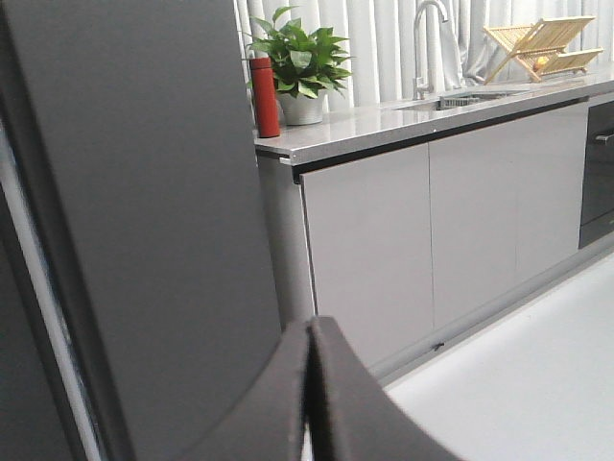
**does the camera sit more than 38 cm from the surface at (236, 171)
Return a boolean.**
True

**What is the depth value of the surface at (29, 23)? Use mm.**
655 mm

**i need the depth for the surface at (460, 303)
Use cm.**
170.7 cm

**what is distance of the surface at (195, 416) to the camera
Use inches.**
37.3 in

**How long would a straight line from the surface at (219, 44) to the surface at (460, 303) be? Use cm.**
128.0 cm

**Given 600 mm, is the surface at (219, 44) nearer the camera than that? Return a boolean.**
False

